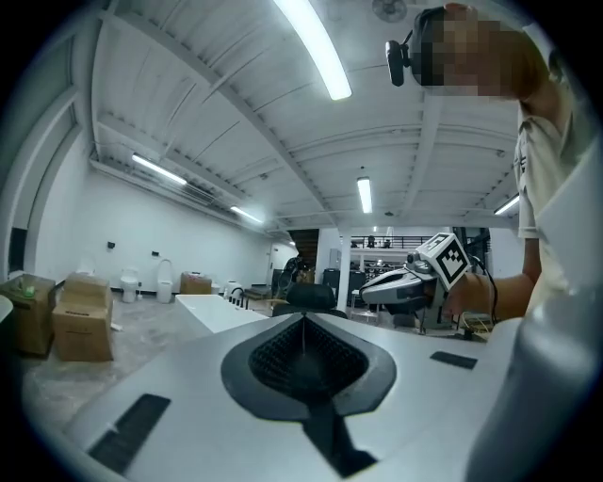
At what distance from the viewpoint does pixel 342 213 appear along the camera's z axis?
12.918 feet

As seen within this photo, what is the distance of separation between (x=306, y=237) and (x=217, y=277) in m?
3.449

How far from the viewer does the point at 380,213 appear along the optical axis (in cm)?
365.6

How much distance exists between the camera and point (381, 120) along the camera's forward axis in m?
1.239

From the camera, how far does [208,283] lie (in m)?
3.353

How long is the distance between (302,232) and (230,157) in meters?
3.644

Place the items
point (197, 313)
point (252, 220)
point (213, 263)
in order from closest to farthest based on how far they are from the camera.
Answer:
point (197, 313), point (213, 263), point (252, 220)

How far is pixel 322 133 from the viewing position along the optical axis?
1.593 meters

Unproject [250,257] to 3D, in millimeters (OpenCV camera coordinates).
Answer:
(-2130, 550, 5616)

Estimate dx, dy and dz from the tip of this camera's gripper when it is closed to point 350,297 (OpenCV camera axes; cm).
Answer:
(137.7, 151.7, 377.9)

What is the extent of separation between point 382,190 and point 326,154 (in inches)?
58.39

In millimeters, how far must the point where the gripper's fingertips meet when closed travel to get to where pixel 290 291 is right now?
969

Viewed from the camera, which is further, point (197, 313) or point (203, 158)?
point (203, 158)

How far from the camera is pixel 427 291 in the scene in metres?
0.184

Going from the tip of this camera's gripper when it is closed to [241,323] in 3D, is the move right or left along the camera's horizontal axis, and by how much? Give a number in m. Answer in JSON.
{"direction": "left", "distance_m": 0.651}

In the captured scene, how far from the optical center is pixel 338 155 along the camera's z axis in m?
1.961

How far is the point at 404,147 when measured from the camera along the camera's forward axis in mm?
1521

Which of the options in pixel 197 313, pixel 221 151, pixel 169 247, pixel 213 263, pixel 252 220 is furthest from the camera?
pixel 252 220

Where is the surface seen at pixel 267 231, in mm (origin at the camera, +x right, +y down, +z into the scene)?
(-1380, -509, 5484)

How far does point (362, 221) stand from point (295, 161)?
9.124 ft

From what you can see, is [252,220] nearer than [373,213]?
No

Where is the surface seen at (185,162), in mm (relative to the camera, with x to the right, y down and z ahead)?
(-2205, -1544, 2020)

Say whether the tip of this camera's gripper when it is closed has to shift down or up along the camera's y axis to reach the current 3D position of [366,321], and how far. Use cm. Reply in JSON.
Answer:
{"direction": "down", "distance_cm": 193.8}

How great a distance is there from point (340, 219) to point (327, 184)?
1.802m

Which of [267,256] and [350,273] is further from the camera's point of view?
[267,256]

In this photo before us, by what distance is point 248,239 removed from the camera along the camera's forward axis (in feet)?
18.151

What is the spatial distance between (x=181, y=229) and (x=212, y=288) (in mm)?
1892
